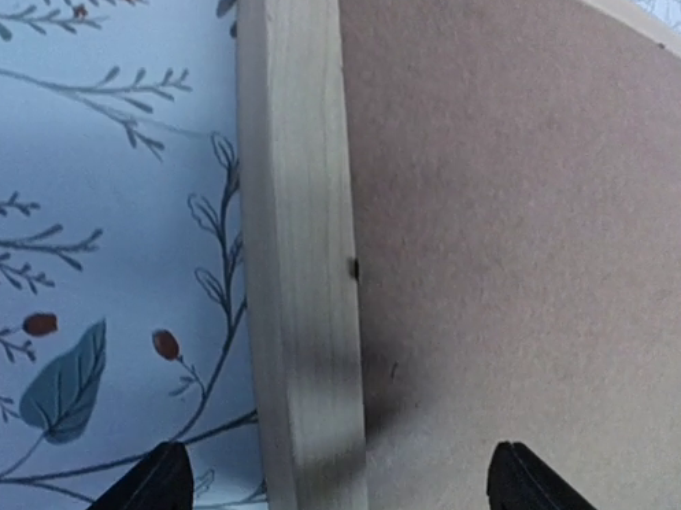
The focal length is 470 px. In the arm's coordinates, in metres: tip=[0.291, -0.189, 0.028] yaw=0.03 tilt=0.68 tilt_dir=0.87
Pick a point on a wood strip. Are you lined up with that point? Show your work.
Wood strip: pixel (299, 250)
Where the gripper would land if lowered straight down: (336, 465)
Offset right in the picture ~ -0.009 m
Offset up in the picture ~ 0.048 m
Picture right, in the arm's axes = (cos(yaw), sin(yaw)) = (cos(0.03), sin(0.03)) = (1.000, 0.030)
Picture up, in the arm's axes = (-sin(yaw), cos(yaw)) = (-0.030, 1.000)
Move = offset right * picture right + offset up * picture up = -0.009 * (1.000, 0.030) + 0.048 * (-0.030, 1.000) = (-0.010, 0.048) m
Goal = tip + move = (0.291, -0.189) + (-0.010, 0.048) = (0.281, -0.141) m
Length of the move = sqrt((-0.010)**2 + 0.048**2) = 0.049 m
Lined up (within 0.02 m)? 0.049 >= 0.02, so no
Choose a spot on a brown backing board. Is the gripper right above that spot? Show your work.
Brown backing board: pixel (558, 185)
Where the gripper would land if lowered straight down: (336, 465)
Offset right in the picture ~ 0.087 m
Offset up in the picture ~ 0.069 m
Picture right, in the arm's axes = (cos(yaw), sin(yaw)) = (cos(0.03), sin(0.03)) = (1.000, 0.030)
Picture up, in the arm's axes = (-sin(yaw), cos(yaw)) = (-0.030, 1.000)
Move = offset right * picture right + offset up * picture up = 0.087 * (1.000, 0.030) + 0.069 * (-0.030, 1.000) = (0.085, 0.072) m
Goal = tip + move = (0.291, -0.189) + (0.085, 0.072) = (0.376, -0.117) m
Length of the move = sqrt(0.085**2 + 0.072**2) = 0.111 m
Lined up (within 0.02 m)? 0.111 >= 0.02, so no
